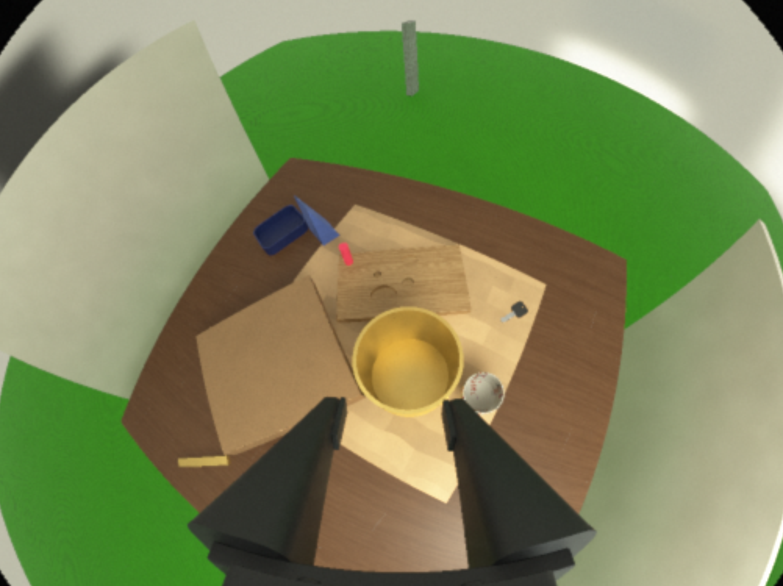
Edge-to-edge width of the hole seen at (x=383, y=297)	0.039 m
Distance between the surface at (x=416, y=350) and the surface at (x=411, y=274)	0.109 m
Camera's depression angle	62°
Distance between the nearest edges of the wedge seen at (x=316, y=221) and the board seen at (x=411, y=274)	0.041 m
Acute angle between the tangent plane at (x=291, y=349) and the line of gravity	90°
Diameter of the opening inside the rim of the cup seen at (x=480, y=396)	0.045 m
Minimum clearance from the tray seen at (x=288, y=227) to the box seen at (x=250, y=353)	0.097 m
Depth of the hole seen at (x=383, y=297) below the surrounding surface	0.008 m
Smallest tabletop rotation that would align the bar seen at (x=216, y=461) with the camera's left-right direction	14°
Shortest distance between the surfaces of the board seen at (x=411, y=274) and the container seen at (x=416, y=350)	0.026 m
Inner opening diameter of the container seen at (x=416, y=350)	0.100 m
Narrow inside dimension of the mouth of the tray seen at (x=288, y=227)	0.061 m
